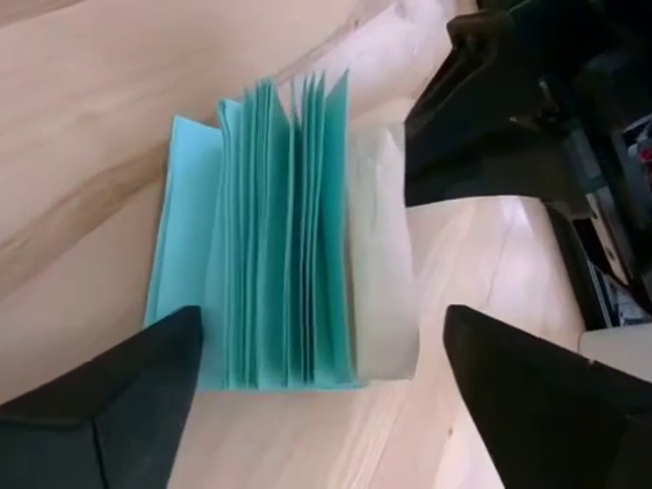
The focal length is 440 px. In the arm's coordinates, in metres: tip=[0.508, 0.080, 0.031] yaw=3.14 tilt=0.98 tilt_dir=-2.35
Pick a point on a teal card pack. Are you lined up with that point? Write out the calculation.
Teal card pack: at (249, 249)
Spot straight below the gripper: (316, 321)
Error right in the picture ≈ -0.015 m
Error up in the picture ≈ 0.018 m
Picture right, in the arm's axes = (cos(yaw), sin(yaw)) = (cos(3.14), sin(3.14)) = (-1.000, 0.002)
Picture up, in the arm's axes = (-sin(yaw), cos(yaw)) = (-0.002, -1.000)
Move = error right × picture right + error up × picture up = -0.015 × (-1.000, 0.002) + 0.018 × (-0.002, -1.000) = (0.015, -0.018) m
Target = tip + move = (0.508, 0.080) + (0.015, -0.018) = (0.523, 0.062) m
Length of the move = √(0.015² + (-0.018)²) = 0.023 m
Lined up (within 0.02 m)? 0.023 ≥ 0.02, so no
